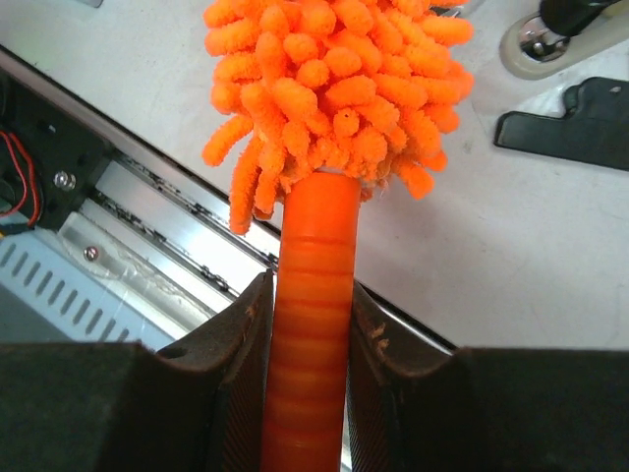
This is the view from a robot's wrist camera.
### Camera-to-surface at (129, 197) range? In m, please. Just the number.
0.253

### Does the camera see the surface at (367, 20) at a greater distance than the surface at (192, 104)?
no

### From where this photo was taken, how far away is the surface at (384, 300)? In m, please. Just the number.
0.234

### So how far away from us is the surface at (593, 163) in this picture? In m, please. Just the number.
0.218

